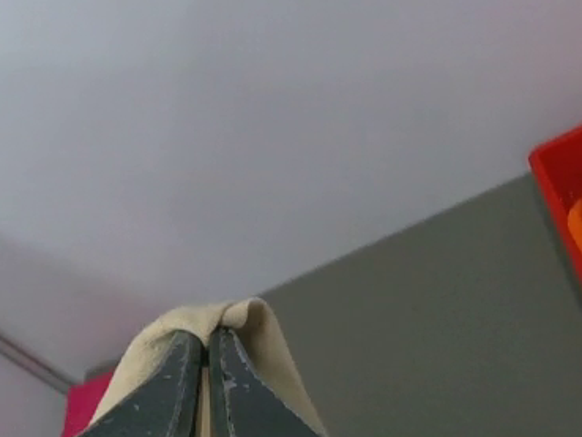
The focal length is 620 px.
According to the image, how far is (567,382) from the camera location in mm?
635

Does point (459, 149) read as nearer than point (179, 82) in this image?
No

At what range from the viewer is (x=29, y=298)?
40.52 inches

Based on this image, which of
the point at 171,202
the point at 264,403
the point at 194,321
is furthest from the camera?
the point at 171,202

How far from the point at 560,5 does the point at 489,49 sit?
8.0 cm

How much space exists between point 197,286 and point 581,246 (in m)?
0.579

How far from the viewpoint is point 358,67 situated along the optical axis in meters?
0.751

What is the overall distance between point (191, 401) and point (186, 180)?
2.567 ft

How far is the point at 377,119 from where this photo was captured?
0.800 m

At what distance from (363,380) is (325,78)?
1.228ft

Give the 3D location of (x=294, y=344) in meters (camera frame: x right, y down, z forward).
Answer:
(0.003, 0.182, 0.888)

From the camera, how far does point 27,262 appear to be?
0.969m

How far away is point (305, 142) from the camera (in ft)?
2.695

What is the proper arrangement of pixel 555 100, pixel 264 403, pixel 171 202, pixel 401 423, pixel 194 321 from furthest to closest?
1. pixel 171 202
2. pixel 555 100
3. pixel 401 423
4. pixel 194 321
5. pixel 264 403

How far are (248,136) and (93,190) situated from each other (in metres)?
0.243

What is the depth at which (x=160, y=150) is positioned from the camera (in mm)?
825

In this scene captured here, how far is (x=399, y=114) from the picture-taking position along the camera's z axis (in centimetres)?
79.5

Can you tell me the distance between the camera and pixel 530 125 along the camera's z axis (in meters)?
0.809

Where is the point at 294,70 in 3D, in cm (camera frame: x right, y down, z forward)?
(0.2, -17.6, 75.2)

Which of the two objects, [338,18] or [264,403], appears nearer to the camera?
[264,403]

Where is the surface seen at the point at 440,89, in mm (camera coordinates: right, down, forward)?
(177, -154, 773)

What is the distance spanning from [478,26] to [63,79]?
1.613ft
